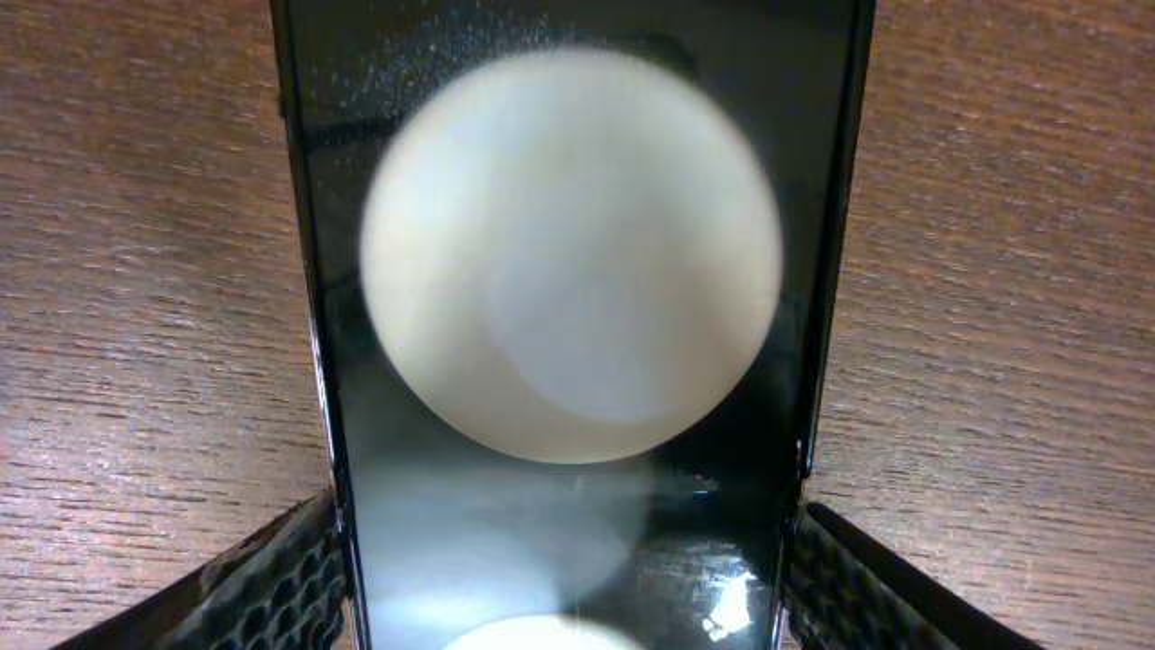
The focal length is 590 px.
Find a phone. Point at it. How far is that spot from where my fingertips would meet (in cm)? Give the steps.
Where the fingertips would meet: pixel (572, 533), depth ~ 9.5 cm
Phone: pixel (627, 547), depth ~ 8.9 cm
Forward = object depth - fingertip depth = 8.9 - 9.5 = -0.6 cm
Right of the fingertips ~ 0.8 cm
Down from the fingertips ~ 0.0 cm
Straight-line distance = sqrt(forward**2 + right**2 + down**2) = sqrt((-0.6)**2 + 0.8**2 + 0.0**2) = 1.0 cm
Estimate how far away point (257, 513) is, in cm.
9.9
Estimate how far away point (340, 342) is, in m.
0.079
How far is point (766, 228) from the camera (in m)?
0.076
